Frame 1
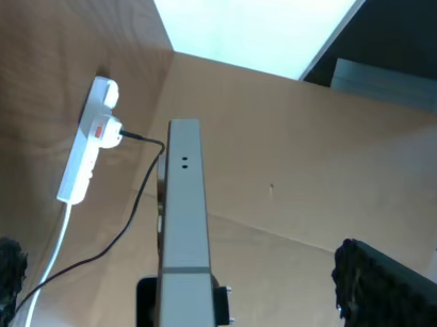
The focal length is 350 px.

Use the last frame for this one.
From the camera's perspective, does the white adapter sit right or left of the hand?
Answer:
left
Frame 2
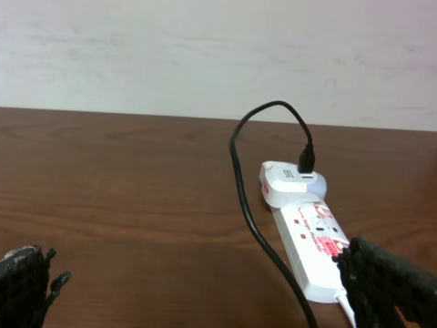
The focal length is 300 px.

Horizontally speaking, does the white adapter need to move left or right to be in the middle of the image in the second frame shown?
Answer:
left
